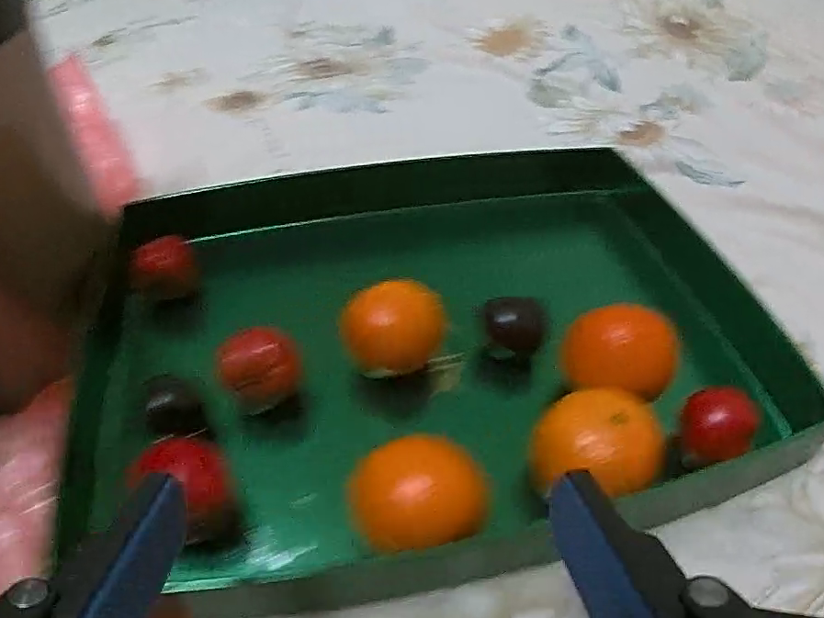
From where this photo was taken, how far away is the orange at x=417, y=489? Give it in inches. 6 inches.
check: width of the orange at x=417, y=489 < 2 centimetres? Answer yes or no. No.
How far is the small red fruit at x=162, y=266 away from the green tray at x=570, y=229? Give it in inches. 9 inches.
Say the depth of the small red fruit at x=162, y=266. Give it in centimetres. 26 centimetres.
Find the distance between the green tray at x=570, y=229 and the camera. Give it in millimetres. 311 millimetres.
